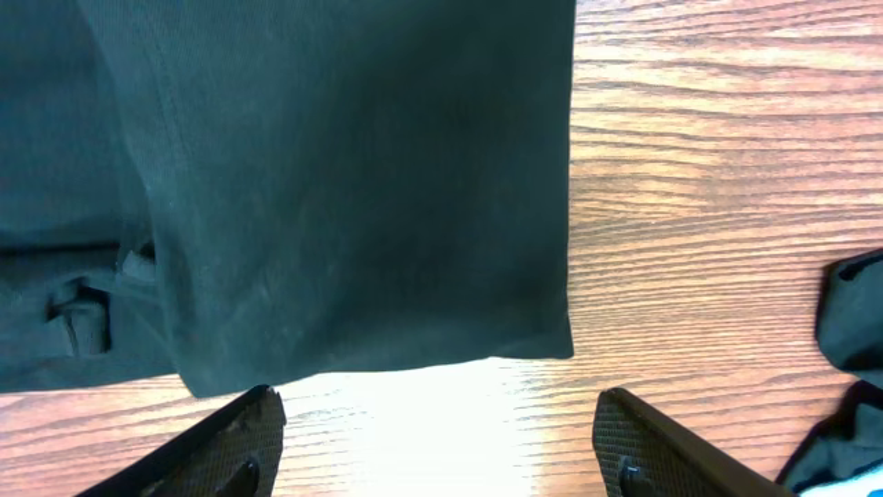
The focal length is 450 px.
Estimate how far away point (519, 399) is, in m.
0.245
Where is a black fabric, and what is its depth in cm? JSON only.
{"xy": [341, 164], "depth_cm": 18.5}
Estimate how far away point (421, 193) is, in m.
0.191
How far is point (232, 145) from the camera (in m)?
0.180
